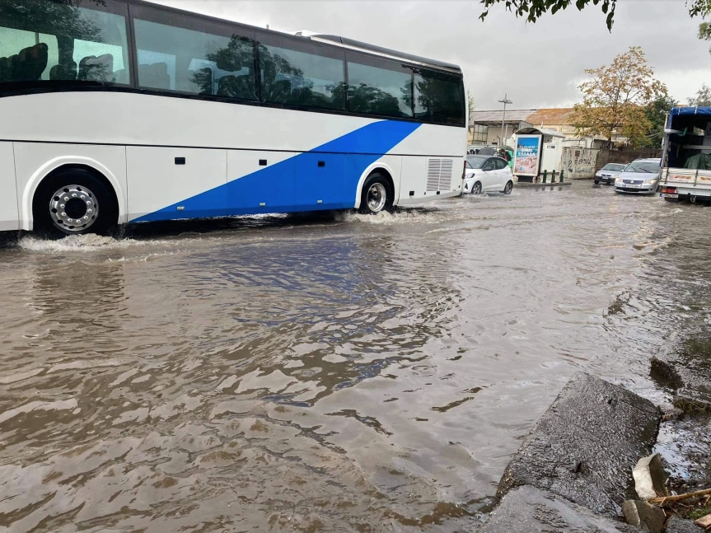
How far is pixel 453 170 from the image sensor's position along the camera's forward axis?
48.8ft

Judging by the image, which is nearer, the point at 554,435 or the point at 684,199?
the point at 554,435

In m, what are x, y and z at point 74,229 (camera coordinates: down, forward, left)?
(-0.55, 8.48, 4.16)

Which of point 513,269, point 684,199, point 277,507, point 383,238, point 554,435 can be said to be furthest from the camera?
point 684,199

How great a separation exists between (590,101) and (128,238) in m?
42.4

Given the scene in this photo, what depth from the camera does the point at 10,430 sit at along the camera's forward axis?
323 cm

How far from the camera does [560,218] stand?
51.9ft

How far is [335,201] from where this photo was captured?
485 inches

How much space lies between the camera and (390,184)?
13625mm

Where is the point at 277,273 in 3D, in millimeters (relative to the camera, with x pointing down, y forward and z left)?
(85, 7434, 1016)

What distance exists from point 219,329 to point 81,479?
2327 millimetres

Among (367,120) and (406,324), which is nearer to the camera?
(406,324)

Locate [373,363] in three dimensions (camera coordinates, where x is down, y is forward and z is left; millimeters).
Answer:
(773, 4555, -144)

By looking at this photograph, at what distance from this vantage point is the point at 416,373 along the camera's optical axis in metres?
4.43

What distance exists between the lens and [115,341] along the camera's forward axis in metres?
4.67

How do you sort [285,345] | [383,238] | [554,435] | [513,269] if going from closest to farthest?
[554,435], [285,345], [513,269], [383,238]

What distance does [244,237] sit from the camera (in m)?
10.3

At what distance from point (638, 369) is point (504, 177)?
19856mm

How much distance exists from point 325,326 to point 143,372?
1.77 meters

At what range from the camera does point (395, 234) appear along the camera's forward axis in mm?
11391

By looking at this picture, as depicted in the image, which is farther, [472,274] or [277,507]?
[472,274]

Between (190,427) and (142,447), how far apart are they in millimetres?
308

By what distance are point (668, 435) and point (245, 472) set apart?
104 inches
